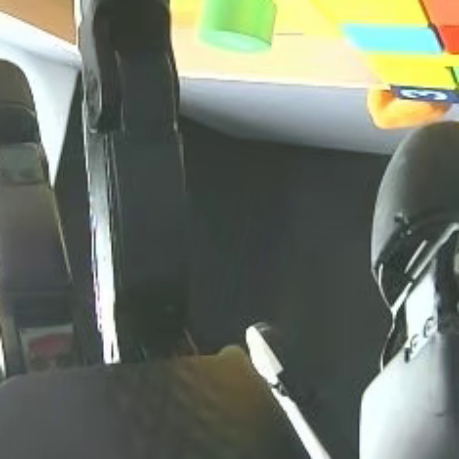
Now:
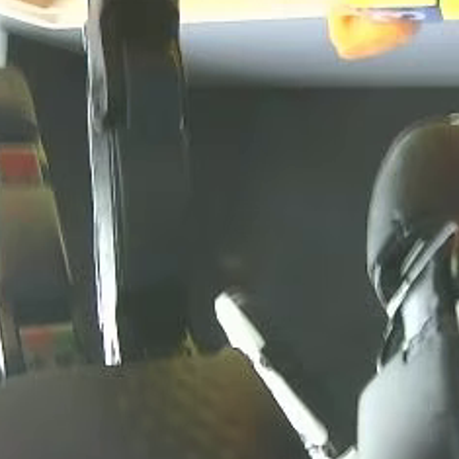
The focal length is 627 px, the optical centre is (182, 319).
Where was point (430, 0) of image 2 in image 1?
[451, 85]
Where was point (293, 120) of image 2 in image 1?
[330, 181]
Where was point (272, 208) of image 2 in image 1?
[302, 260]
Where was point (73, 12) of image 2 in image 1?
hidden
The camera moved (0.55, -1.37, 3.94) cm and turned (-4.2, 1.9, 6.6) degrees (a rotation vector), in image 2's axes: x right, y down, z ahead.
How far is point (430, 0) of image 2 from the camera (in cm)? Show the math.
Same point in image 1: (451, 85)
Lens distortion: too large to triangulate
Depth ≈ 21.0 cm
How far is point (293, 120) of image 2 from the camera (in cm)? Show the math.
Same point in image 1: (330, 181)
Lens distortion: small
Without the rotation = (330, 181) rotated by (4.2, -1.9, -6.6) degrees = (291, 118)
Parallax in x = 291 − 293 = -2 px, too small to triangulate
Depth ≈ 67.3 cm
